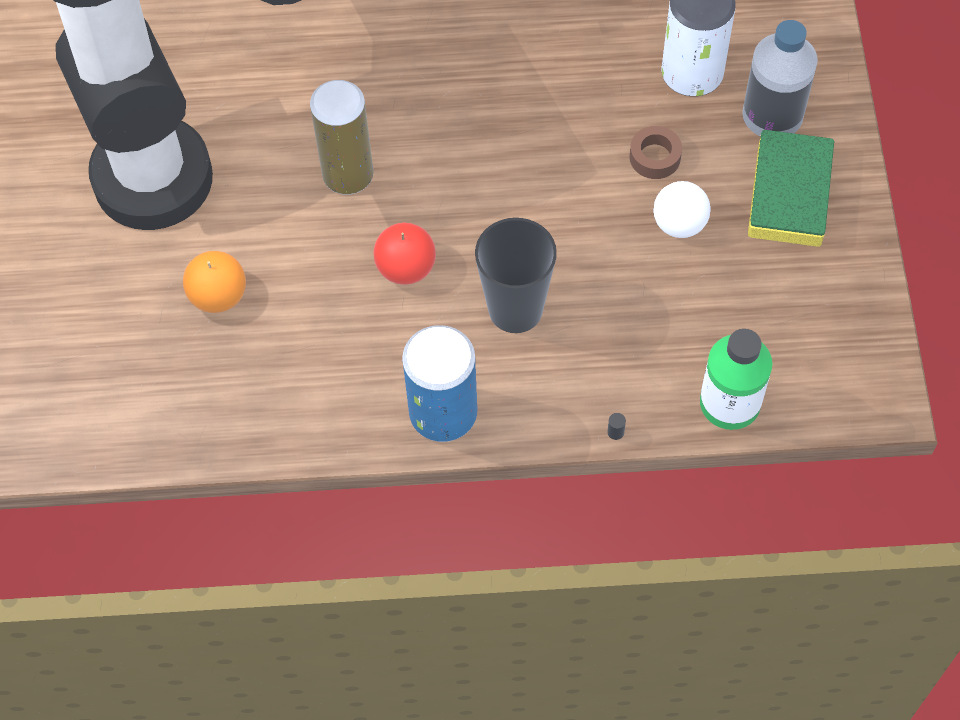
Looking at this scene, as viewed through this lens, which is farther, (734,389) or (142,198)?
(142,198)

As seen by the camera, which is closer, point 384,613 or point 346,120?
point 384,613

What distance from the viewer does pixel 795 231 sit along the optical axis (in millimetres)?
1804

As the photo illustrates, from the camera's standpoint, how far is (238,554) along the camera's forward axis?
94.18 inches

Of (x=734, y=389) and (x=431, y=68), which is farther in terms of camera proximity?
(x=431, y=68)

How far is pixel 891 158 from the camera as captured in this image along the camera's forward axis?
265.4 cm

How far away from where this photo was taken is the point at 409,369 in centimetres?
163.4

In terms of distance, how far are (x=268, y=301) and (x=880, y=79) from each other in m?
1.274

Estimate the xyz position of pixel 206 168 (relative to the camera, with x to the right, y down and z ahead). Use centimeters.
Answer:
(-27.8, -19.5, 184.0)

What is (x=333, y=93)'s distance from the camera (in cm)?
175.6

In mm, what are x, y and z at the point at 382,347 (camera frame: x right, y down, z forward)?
(-96, -12, 1781)

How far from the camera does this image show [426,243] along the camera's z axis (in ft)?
5.829

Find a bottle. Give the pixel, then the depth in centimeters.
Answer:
(780,80), 179.5 centimeters

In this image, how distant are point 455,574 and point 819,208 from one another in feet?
1.879

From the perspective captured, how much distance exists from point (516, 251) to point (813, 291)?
30.2 centimetres

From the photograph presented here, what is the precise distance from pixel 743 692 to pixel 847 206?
0.503m

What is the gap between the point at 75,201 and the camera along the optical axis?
1863 mm

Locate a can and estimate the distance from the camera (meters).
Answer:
(342, 136), 1.762 meters

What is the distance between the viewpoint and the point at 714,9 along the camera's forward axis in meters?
1.809
